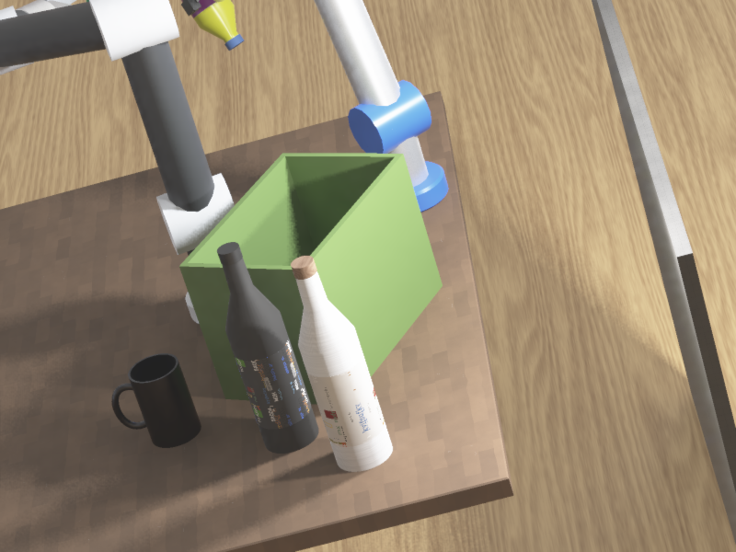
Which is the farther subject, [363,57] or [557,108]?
[557,108]

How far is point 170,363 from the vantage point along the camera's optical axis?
12.765 feet

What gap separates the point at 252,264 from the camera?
3990 mm

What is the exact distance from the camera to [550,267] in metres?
5.445

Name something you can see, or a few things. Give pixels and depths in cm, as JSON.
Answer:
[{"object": "mug", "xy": [160, 401], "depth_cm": 384.7}]

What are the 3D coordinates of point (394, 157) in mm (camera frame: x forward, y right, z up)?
(3958, 37, 165)

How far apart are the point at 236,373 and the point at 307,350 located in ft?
1.020

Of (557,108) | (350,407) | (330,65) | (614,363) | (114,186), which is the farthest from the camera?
(330,65)

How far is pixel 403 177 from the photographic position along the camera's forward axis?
156.06 inches

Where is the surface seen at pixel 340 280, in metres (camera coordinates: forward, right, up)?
(3.829, -0.037, -0.006)

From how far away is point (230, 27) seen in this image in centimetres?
456.2

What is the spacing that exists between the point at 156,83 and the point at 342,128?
71.0cm

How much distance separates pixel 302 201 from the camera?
4089 mm

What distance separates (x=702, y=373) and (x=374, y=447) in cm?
43.8

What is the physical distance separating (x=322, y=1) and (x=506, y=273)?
1397mm

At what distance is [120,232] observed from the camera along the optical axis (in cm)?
448.7

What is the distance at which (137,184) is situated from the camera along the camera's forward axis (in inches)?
181.87

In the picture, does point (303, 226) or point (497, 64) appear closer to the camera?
point (303, 226)
